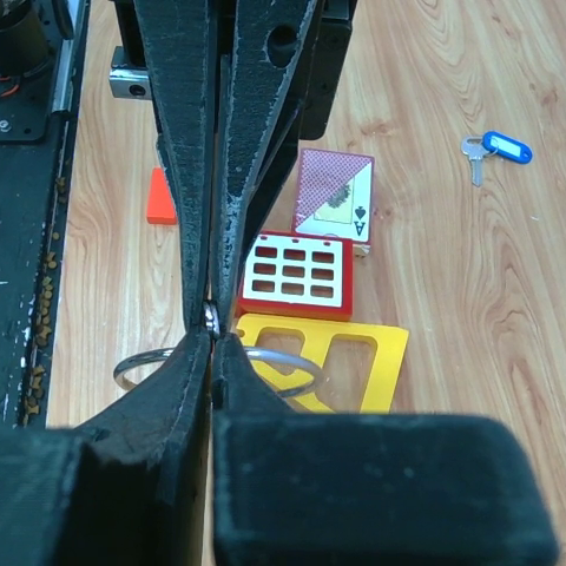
On the horizontal axis of the image, the silver key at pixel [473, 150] is positioned relative to the gripper on the right.
For the blue tag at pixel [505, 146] to be centred across the width of the image, it must move to the left.
